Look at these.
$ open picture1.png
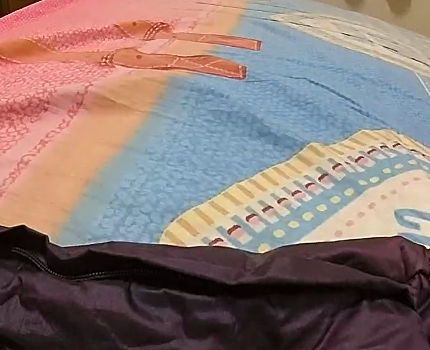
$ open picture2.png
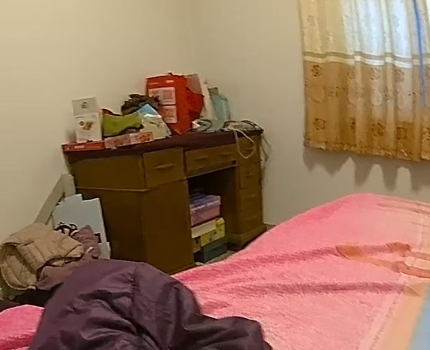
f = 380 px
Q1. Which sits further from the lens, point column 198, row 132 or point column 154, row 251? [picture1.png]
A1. Point column 198, row 132.

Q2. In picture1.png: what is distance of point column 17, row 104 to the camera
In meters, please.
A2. 0.249 m.

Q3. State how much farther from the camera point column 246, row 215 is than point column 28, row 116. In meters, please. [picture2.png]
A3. 0.660 m.

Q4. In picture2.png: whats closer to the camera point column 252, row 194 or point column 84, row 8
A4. Point column 84, row 8.

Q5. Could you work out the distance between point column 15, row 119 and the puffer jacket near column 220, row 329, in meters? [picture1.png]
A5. 0.213 m.

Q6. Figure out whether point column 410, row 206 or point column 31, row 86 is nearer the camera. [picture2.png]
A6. Point column 410, row 206.

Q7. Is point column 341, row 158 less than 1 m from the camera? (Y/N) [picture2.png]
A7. N.

